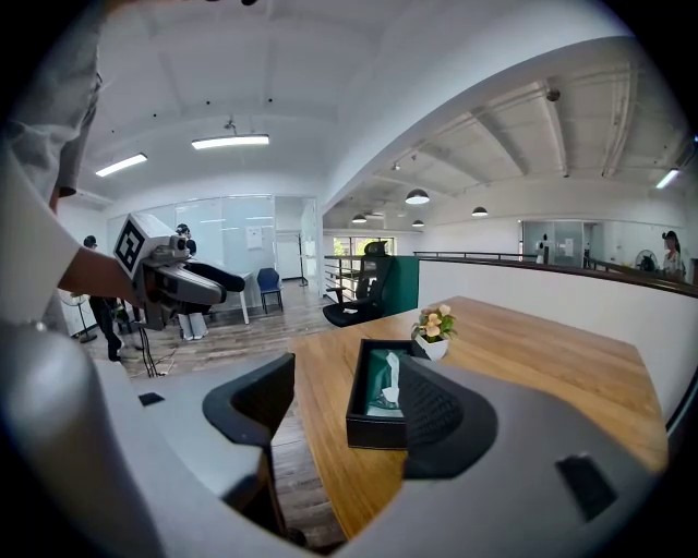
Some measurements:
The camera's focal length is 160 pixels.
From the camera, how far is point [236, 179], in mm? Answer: 2717
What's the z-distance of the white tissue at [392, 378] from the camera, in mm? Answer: 240
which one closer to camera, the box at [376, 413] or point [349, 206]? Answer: box at [376, 413]
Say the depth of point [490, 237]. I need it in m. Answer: 4.387
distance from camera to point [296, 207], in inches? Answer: 158.4
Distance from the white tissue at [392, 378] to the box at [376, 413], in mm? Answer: 62
